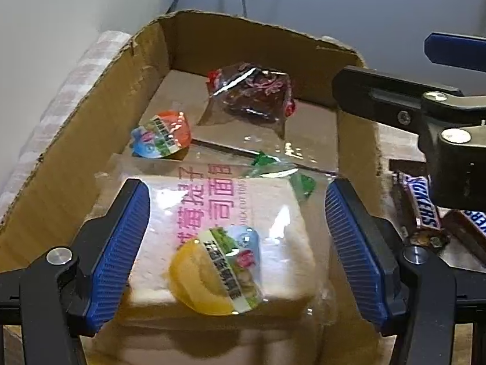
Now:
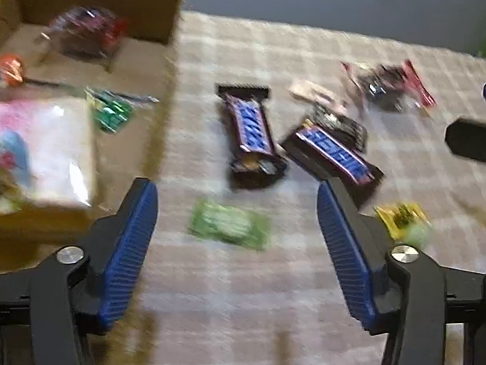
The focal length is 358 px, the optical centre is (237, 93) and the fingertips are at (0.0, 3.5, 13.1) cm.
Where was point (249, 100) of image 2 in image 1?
[418, 176]
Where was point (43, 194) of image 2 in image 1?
[272, 289]
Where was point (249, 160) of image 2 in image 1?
[422, 236]
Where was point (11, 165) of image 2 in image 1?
[249, 263]
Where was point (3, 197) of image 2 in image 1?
[241, 298]
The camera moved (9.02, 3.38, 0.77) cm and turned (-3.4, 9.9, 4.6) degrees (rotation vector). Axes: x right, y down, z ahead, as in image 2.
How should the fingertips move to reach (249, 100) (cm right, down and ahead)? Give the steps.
Match in image 1: (418, 176)
Lens distortion: too large to triangulate
Depth by eye: about 26.4 cm
Right of the camera = (x - centre x) * depth / focal length = (249 - 237) * 26.4 / 358 = 0.9 cm
Down from the camera = (y - centre y) * depth / focal length = (100 - 93) * 26.4 / 358 = 0.5 cm
From the fingertips = (right, down, depth) - fingertips = (0.9, 0.5, 26.4) - (0.0, 3.5, 13.1) = (0.9, -3.0, 13.3) cm
Between the fingers? no
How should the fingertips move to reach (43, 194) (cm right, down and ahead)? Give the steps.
Match in image 1: (272, 289)
Lens distortion: too large to triangulate
Depth by eye: about 15.1 cm
Right of the camera: about -9.5 cm
Down from the camera: about 5.0 cm
From the fingertips = (right, down, depth) - fingertips = (-9.5, 5.0, 15.1) - (0.0, 3.5, 13.1) = (-9.5, 1.5, 2.0) cm
Between the fingers? no
